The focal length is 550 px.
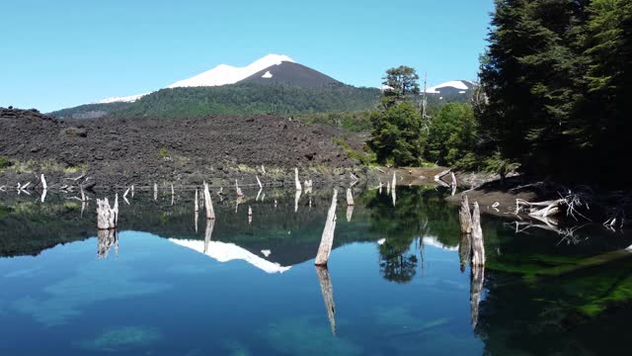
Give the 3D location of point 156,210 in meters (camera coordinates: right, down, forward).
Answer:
(-13.77, 2.77, 47.91)

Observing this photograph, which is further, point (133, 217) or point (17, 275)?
point (133, 217)

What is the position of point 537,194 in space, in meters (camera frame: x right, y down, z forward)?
(16.37, 1.20, 40.97)

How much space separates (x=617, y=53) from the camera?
2917cm

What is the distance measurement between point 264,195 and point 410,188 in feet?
69.8

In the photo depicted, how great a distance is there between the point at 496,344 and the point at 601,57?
74.1ft

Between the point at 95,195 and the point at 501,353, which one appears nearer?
the point at 501,353

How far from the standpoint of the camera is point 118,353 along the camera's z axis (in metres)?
13.8

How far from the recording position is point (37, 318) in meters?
17.0

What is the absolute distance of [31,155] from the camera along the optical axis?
76000 mm

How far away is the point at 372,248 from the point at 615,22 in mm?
17446

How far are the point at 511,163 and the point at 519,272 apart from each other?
24.7 metres

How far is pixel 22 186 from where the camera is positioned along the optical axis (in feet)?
231

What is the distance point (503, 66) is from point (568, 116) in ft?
39.4

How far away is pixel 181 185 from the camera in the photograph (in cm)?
7294

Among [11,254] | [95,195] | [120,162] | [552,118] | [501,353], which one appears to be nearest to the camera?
[501,353]

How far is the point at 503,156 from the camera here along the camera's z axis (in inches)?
1815

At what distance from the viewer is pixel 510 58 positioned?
144ft

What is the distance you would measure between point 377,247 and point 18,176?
59.0 meters

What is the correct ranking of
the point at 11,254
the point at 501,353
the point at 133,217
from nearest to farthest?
the point at 501,353
the point at 11,254
the point at 133,217

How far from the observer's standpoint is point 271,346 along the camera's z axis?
14305 mm

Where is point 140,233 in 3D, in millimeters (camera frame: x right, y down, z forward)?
(-11332, 3607, 35875)

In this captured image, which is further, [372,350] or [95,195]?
[95,195]
